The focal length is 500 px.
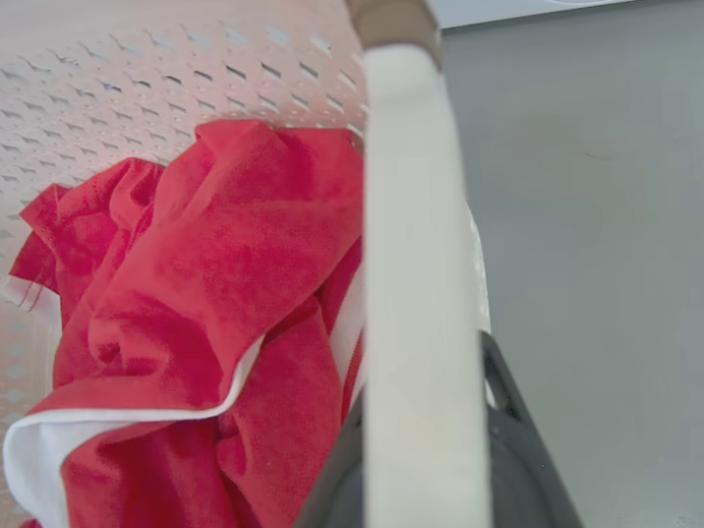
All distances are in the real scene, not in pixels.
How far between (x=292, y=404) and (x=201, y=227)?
0.205ft

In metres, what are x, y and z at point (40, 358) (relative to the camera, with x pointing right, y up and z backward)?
(-0.158, -0.049, -0.277)

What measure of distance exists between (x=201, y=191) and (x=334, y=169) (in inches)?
1.66

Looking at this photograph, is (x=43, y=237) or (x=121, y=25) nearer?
(x=121, y=25)

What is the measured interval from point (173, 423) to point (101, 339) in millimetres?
35

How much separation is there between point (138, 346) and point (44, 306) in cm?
14.4

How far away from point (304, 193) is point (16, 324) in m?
0.189

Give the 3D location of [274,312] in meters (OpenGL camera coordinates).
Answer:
(-0.022, -0.015, -0.154)

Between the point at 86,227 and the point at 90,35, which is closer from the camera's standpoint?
the point at 90,35

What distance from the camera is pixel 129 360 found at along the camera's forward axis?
0.535 feet

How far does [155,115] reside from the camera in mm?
185

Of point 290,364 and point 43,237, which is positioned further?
point 43,237

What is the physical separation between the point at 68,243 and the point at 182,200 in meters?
0.092

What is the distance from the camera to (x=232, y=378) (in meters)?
0.149

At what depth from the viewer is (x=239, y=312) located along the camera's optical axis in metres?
0.152

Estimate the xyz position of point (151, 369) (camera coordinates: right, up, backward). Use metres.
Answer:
(-0.060, -0.033, -0.162)

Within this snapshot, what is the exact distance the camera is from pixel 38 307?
0.273 m

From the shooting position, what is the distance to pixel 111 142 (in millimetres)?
205

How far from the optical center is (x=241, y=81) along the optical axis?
16.2cm

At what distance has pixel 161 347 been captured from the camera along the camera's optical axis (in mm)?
159

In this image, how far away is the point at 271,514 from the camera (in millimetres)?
155
